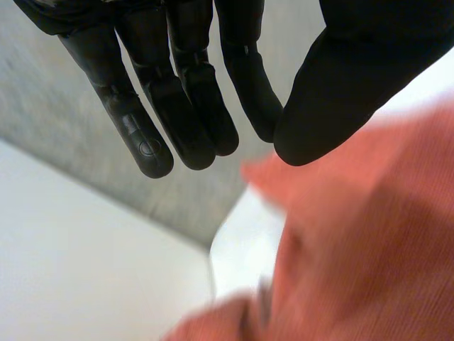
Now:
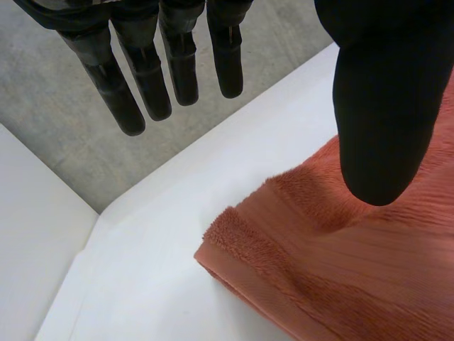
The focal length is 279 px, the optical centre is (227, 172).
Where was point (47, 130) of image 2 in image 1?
[133, 182]
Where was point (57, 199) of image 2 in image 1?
[168, 248]
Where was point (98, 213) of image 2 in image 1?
[206, 250]
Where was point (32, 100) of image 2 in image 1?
[110, 157]
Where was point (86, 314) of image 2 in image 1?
out of view
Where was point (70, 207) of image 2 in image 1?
[182, 251]
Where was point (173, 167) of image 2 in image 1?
hidden
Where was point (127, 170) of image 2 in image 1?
[220, 195]
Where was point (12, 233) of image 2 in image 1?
[150, 296]
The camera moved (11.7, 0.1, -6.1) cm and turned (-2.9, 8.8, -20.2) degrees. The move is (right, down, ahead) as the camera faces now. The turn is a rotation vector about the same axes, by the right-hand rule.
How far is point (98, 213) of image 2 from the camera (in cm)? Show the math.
Match in image 1: (206, 250)
Lens distortion: small
Without the rotation = (206, 250) rotated by (2.9, -8.8, 20.2) degrees = (139, 218)
Shift in x = 139 - 98 = 41 px
Pixels from centre = 139 - 227 = -88 px
Depth = (focal length * move right - pixels from centre * move ahead) / shift = (279 * 11.7 - (-88) * (-6.1)) / 41 = (3264.3 - 536.8) / 41 = 2727.5 / 41 = 66.5 cm
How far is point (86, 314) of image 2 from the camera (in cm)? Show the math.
Match in image 1: out of view, so can't triangulate
Depth: about 30.7 cm
